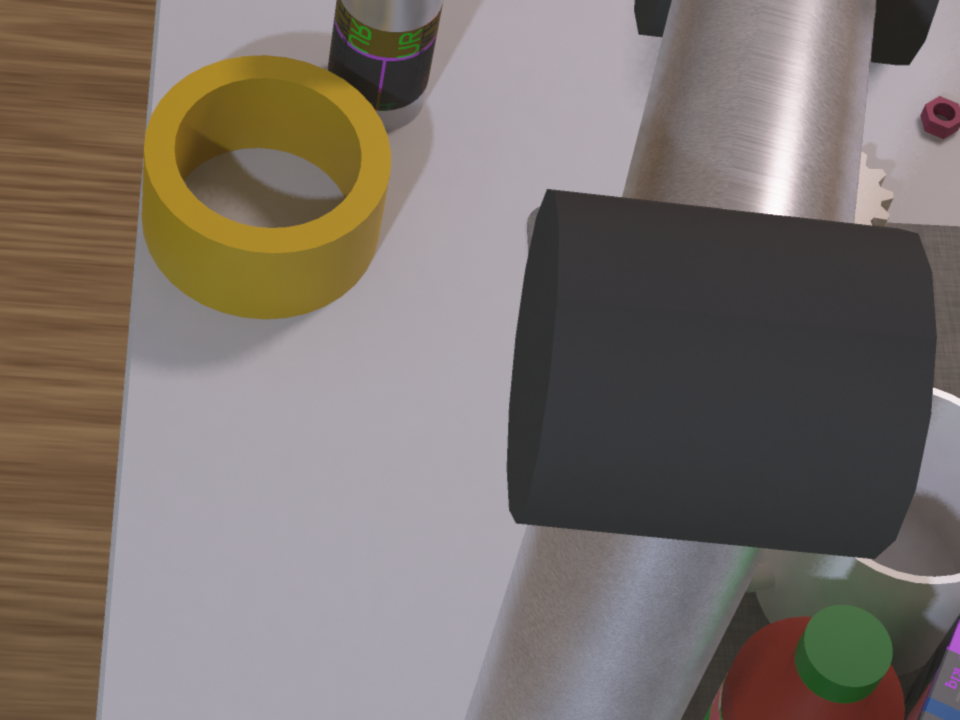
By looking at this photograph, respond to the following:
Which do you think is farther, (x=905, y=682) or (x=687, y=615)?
(x=905, y=682)

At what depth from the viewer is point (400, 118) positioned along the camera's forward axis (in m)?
1.063

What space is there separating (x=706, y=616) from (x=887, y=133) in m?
0.620

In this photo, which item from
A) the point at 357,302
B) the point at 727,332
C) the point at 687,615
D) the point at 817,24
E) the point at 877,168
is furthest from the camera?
the point at 877,168

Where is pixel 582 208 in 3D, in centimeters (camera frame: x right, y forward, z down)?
(1.9, 46.3, -2.9)

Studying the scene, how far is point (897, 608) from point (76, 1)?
135.4 cm

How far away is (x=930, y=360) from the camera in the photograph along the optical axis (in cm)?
45.2

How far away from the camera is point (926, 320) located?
45.5 centimetres

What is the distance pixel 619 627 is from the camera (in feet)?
1.713

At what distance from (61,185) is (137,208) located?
65 millimetres

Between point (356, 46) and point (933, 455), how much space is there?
11.50 inches

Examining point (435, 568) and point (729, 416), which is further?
point (435, 568)

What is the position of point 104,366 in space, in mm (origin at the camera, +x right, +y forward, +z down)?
(-293, 1906, 5)

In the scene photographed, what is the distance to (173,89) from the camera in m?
1.003

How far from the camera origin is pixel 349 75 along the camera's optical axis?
1.041 meters

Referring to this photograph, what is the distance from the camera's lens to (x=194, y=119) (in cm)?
101.0

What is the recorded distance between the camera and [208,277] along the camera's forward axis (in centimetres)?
98.8
